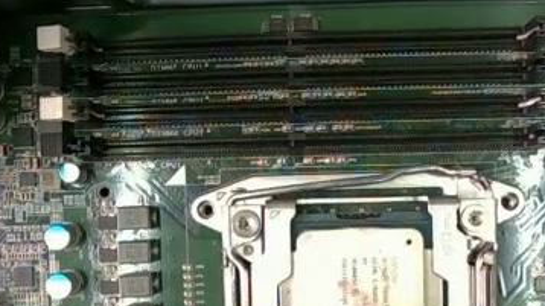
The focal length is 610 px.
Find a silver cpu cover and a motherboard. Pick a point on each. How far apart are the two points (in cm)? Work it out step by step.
Silver cpu cover: at (367, 294), depth ≈ 18.1 cm
Motherboard: at (472, 221), depth ≈ 18.3 cm
Difference across the image ≈ 3.9 cm
Depth difference = 18.3 - 18.1 = 0.2 cm
Straight-line distance = sqrt(difference across the image^2 + depth difference^2) = sqrt(3.9^2 + 0.2^2) = 3.9 cm
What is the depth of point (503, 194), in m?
0.19
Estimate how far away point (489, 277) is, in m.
0.18
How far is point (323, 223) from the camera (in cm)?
18.5
